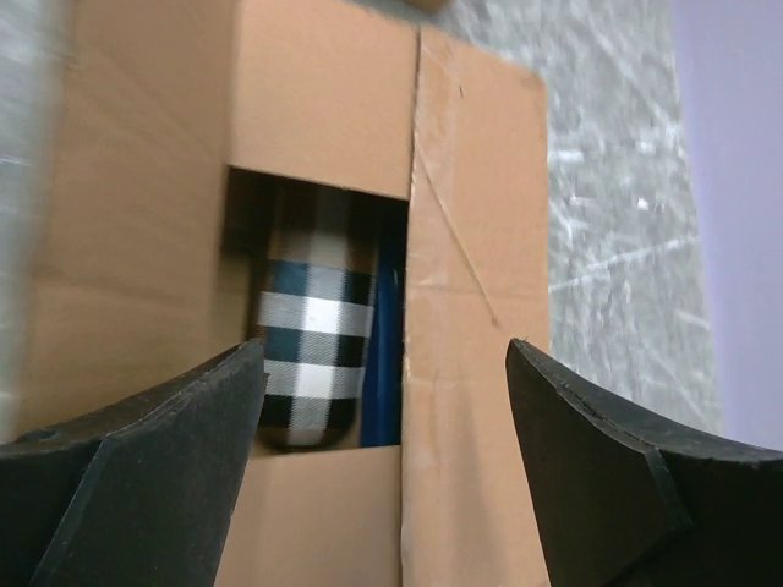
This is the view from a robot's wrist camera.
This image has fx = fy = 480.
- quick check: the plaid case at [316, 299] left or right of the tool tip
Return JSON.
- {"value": "left"}
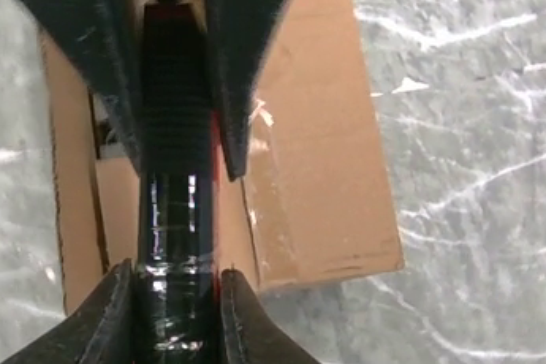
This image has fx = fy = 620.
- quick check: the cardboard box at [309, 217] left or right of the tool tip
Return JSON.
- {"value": "right"}
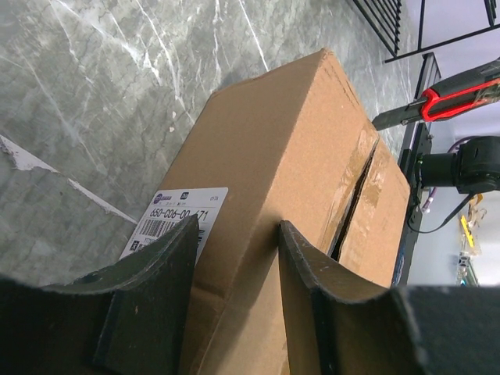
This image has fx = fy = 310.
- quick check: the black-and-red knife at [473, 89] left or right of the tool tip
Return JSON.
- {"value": "right"}
